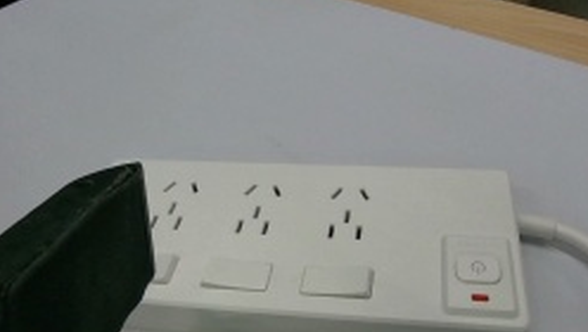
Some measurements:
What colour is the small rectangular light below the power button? Red.
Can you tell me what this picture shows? A white power strip with several sockets and switches lies on a pale surface, with a dark green object partly covering its left side.
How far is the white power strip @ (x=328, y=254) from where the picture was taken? about 22.8 cm
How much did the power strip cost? Can't tell from the photo.
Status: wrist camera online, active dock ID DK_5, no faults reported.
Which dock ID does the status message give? The status message gives the dock ID as DK_5.
